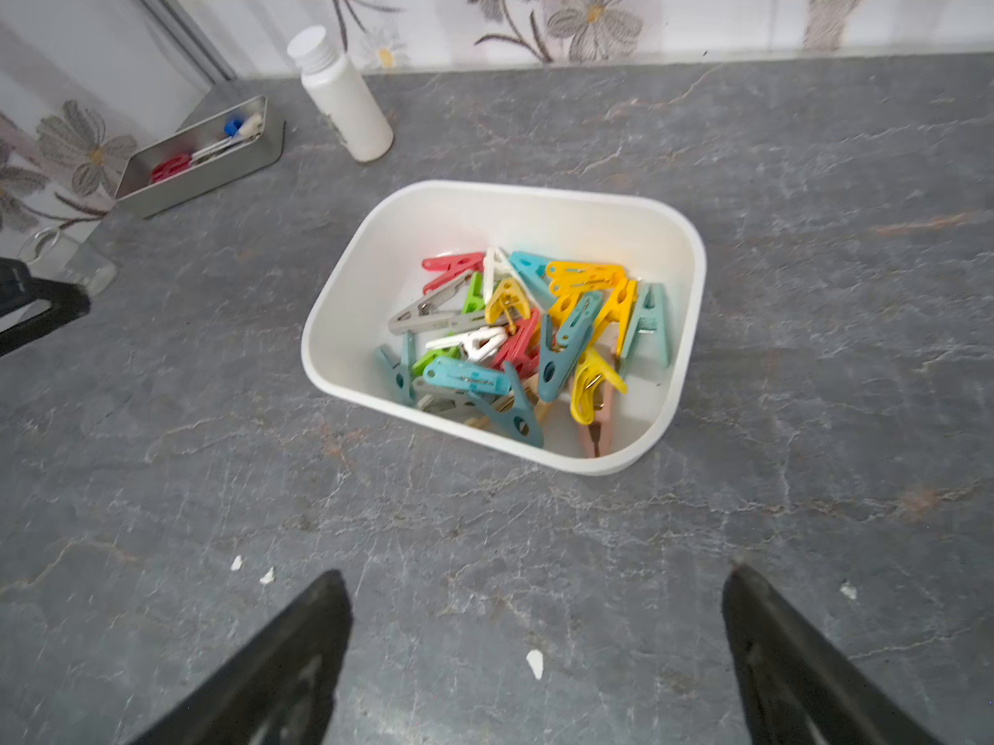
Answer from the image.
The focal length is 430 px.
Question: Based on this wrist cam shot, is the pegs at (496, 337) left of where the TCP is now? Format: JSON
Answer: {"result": true}

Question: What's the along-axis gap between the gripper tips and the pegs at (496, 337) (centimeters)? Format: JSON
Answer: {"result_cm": 20.7}

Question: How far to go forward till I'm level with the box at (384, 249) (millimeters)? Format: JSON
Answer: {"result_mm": 268}

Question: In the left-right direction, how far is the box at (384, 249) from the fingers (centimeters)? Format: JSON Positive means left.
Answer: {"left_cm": 11.3}

